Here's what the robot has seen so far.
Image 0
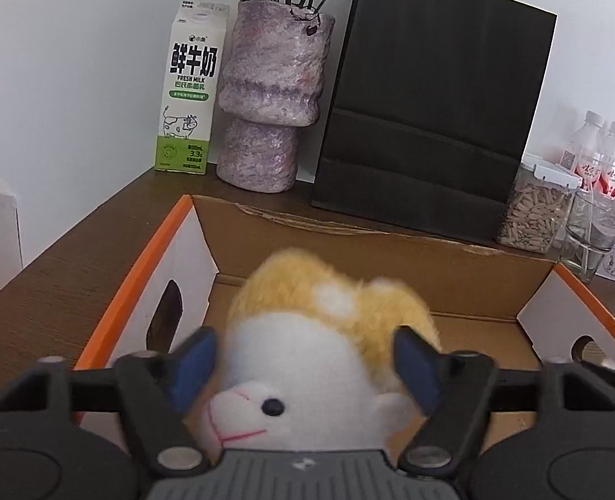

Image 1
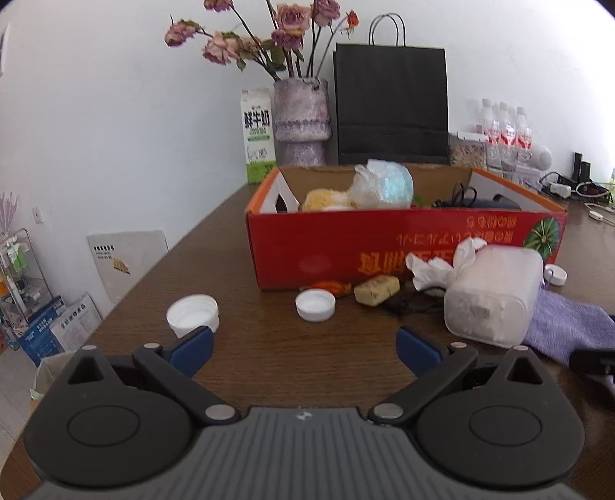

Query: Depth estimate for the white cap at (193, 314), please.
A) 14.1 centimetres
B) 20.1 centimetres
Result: B)
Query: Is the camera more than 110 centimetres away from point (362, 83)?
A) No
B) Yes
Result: A)
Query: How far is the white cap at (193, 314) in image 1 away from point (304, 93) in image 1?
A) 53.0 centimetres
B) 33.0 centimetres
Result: A)
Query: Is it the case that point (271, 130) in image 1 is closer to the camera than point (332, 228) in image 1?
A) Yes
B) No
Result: B)
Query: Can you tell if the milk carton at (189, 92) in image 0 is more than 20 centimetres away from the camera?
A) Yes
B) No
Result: A)
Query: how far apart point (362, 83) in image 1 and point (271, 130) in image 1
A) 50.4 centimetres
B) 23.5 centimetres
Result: B)
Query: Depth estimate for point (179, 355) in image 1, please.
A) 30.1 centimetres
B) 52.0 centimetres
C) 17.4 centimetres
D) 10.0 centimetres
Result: D)
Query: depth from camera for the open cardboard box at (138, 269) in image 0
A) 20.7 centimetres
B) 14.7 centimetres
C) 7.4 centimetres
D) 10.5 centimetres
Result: A)
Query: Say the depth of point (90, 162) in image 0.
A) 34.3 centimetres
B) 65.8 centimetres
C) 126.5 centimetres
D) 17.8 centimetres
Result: B)
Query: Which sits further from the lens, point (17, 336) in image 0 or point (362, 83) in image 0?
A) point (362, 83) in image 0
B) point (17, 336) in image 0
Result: A)
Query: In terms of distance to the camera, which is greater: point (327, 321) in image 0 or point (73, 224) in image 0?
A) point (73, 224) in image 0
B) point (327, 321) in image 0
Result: A)
